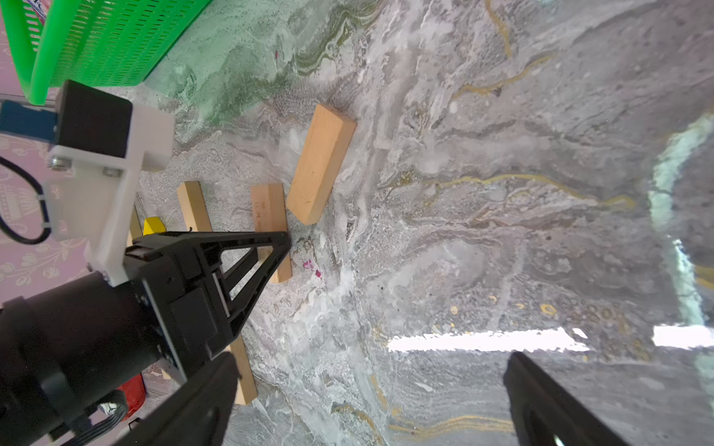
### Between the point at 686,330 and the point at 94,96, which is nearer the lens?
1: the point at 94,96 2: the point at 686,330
2

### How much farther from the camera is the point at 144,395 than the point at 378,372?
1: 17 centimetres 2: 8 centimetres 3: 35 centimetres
3

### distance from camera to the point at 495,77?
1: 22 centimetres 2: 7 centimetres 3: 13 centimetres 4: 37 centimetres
3

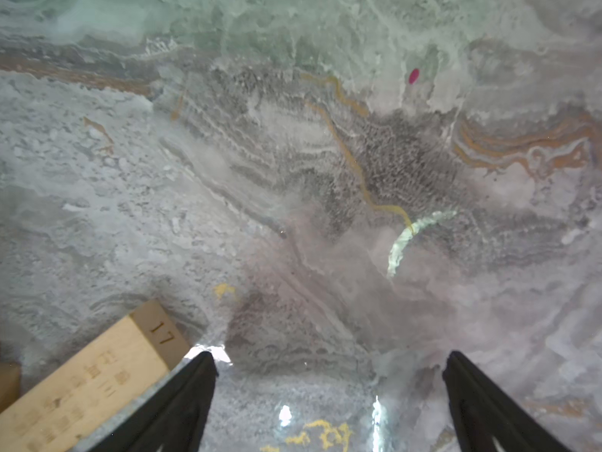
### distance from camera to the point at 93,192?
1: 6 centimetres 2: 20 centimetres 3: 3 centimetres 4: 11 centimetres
4

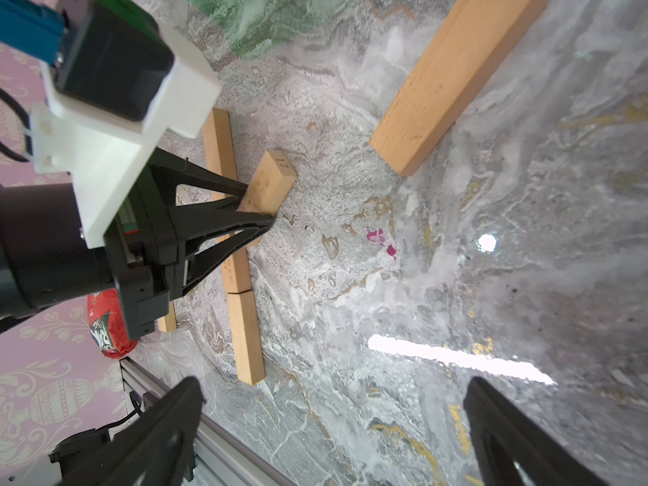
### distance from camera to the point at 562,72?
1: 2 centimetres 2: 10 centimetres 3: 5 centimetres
2

